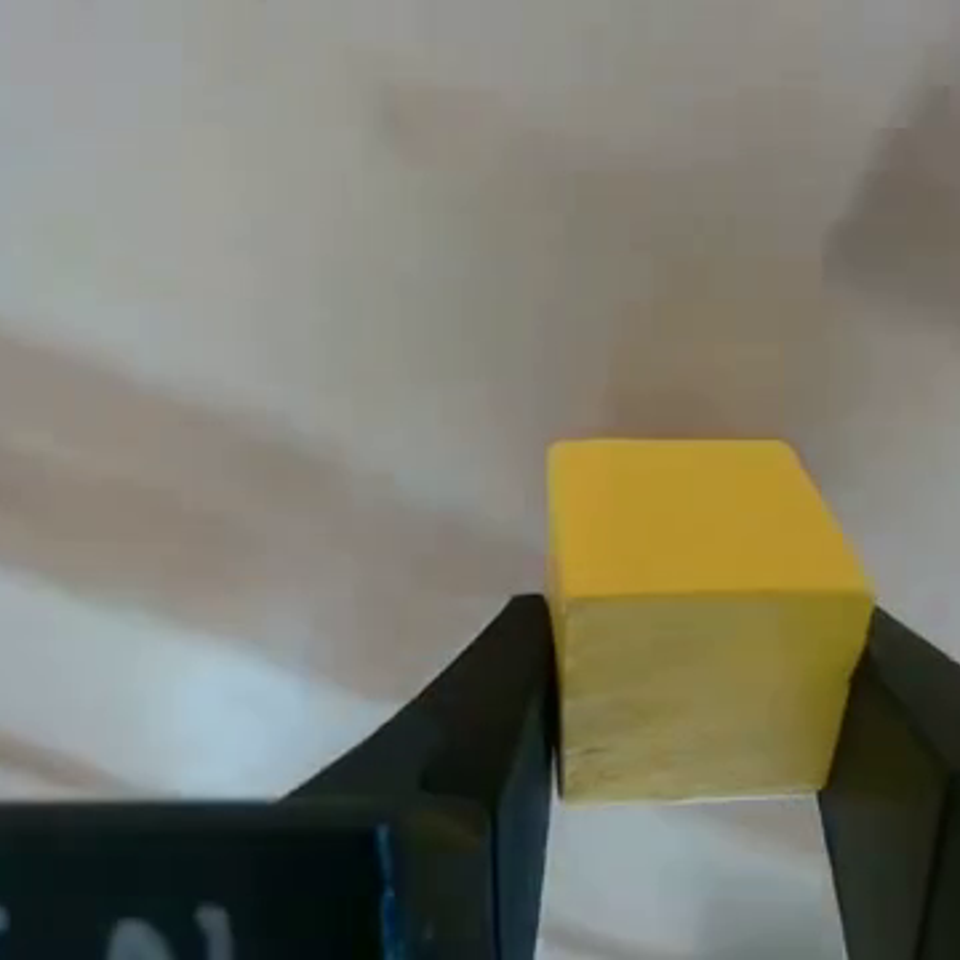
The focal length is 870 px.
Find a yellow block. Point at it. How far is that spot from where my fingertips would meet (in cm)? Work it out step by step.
Where the fingertips would meet: at (658, 633), depth ~ 10.9 cm
Yellow block: at (700, 620), depth ~ 8.5 cm
Ahead = object depth - fingertip depth = 8.5 - 10.9 = -2.4 cm
Right of the fingertips ~ 0.2 cm
Down from the fingertips ~ -0.5 cm
Distance = sqrt(ahead**2 + right**2 + down**2) = sqrt((-2.4)**2 + 0.2**2 + (-0.5)**2) = 2.5 cm
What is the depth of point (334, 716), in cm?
14.8
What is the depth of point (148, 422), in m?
0.12
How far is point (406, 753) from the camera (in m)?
0.06
